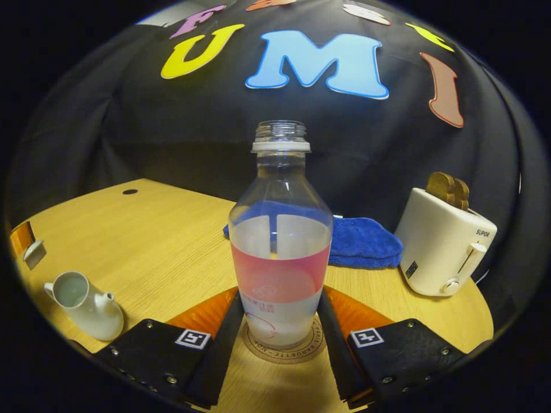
<question>Which is the more distant of the round brown cork coaster near (283, 347) and the point at (128, 235)?</question>
<answer>The point at (128, 235)</answer>
<question>Checking: how far is the round brown cork coaster near (283, 347) from the point at (306, 97)? (in cm) A rough figure will do.</question>
<answer>Roughly 45 cm</answer>
<question>Depth reading at the point at (355, 314)? (in cm) A rough figure will do.</question>
<answer>Roughly 8 cm</answer>
<question>Compare the point at (306, 97) with the point at (354, 249): which one is closer to the camera?</question>
<answer>The point at (354, 249)</answer>
<question>what is distance of the point at (279, 220) to the camera
(in cm) A rough figure will do.</question>
<answer>Roughly 8 cm</answer>
<question>how far away is the point at (230, 195) from the camera in this shot
(in cm) A rough figure will do.</question>
<answer>Roughly 48 cm</answer>
<question>Guess how far the point at (163, 179) is from the lens. (in cm) A rough figure will do.</question>
<answer>Roughly 56 cm</answer>
<question>Report the point-to-point distance between the point at (279, 220) and the point at (355, 314). (in cm) A rough figure will do.</question>
<answer>Roughly 8 cm</answer>
